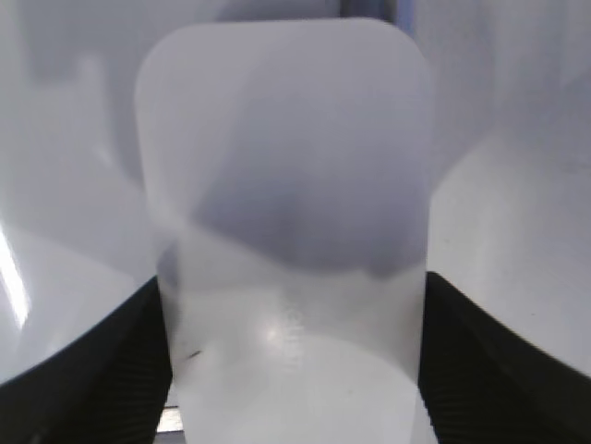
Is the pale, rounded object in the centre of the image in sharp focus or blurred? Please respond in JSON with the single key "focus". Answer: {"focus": "blurred"}
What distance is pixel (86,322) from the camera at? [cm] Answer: About 15.1cm from the camera.
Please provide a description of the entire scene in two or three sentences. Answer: A pale grey-white object with rounded corners occupies the middle of the view, with a shadow falling across it. Dark, angular shapes, probably the fingers of a gripper, appear at the lower left and lower right. The background consists of smooth, light grey surfaces with shadows and a bright streak at the left.
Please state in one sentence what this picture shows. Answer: The picture shows a close, blurred view of a pale object with rounded corners between two dark shapes, which are probably gripper fingers, against a light grey background.
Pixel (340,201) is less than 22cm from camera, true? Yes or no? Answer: Yes.
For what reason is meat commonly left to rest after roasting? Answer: Resting allows the meat to retain more of its juices when it is carved.
